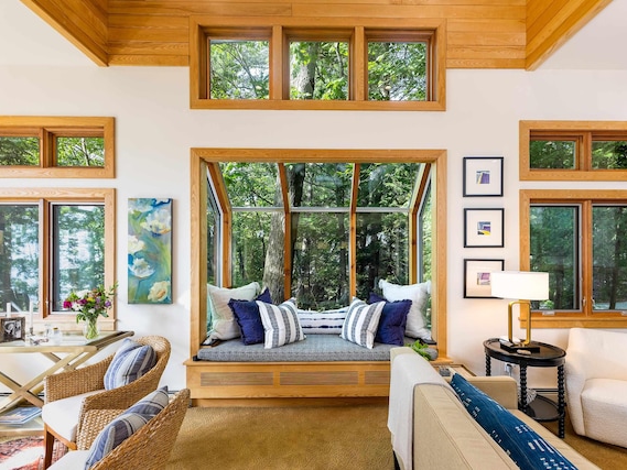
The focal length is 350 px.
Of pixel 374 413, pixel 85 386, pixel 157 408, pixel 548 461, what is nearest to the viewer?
pixel 548 461

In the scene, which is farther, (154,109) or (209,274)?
(209,274)

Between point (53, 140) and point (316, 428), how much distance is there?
3.44m

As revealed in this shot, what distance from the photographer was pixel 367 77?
3250 mm

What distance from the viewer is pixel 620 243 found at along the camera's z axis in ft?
10.7

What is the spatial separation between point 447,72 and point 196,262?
2848 millimetres

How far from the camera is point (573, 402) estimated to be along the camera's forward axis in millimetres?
2540

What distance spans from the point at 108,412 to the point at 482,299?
2.94 meters

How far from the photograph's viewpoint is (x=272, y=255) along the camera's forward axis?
13.5ft

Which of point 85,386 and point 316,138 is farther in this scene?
point 316,138

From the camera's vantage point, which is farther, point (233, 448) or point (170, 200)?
point (170, 200)

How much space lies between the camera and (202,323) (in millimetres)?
3206

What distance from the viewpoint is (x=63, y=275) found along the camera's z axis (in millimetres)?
3244

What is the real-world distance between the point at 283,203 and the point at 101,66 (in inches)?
83.6

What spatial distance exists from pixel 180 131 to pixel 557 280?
3739mm

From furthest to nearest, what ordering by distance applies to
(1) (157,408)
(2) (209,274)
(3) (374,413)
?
(2) (209,274), (3) (374,413), (1) (157,408)

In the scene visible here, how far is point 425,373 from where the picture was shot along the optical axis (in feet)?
5.55

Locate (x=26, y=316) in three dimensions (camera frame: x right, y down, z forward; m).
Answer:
(-2.58, 0.73, 3.17)

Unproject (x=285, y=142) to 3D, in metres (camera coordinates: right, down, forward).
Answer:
(-0.25, -0.83, 3.15)

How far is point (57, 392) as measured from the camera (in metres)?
2.23

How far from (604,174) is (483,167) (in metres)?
1.09

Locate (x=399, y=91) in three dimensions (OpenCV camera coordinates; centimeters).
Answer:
(81, -135, 332)

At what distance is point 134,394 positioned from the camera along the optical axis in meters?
2.10
